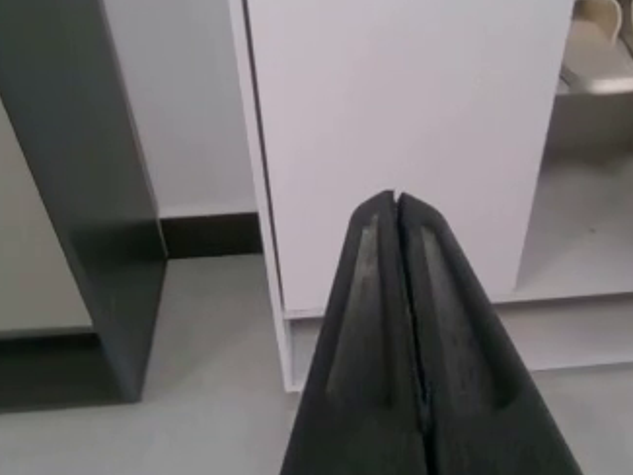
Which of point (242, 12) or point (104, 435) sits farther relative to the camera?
point (104, 435)

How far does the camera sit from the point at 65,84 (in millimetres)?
472

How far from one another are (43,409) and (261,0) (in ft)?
1.397

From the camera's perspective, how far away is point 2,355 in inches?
23.80

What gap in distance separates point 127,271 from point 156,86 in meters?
0.180

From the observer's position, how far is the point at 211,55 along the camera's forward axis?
0.604 metres

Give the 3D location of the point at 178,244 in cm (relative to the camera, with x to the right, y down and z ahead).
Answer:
(-15.7, 0.8, 73.5)

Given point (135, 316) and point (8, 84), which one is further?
point (135, 316)

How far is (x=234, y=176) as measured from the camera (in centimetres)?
69.0

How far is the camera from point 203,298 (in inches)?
27.25

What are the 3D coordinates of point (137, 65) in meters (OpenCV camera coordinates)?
(-0.167, -0.162, 0.606)

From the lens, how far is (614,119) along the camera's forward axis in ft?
2.095

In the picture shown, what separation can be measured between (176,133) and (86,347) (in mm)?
227

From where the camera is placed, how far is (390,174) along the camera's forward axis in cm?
43.6

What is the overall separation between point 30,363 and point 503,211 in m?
0.445

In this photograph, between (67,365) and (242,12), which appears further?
(67,365)

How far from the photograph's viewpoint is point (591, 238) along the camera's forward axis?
22.07 inches

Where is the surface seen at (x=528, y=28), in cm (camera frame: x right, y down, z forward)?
(12.7, -12.5, 37.4)

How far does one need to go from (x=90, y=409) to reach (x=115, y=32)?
0.345 meters

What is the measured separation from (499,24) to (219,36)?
30.5 cm

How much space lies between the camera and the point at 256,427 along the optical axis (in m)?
0.566
